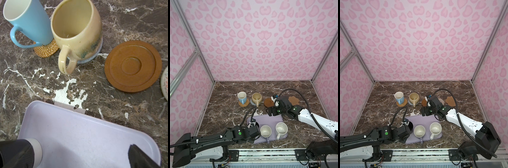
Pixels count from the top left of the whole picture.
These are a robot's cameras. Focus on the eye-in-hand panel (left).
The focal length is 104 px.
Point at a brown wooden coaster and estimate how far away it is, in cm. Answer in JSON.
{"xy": [132, 66], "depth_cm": 22.1}
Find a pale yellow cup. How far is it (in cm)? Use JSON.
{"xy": [75, 27], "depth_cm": 24.4}
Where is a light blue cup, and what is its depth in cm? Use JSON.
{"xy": [29, 22], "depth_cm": 23.0}
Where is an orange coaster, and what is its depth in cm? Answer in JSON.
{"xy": [45, 50], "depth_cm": 31.4}
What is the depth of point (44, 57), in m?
0.311
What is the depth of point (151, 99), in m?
0.204
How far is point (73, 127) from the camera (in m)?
0.240
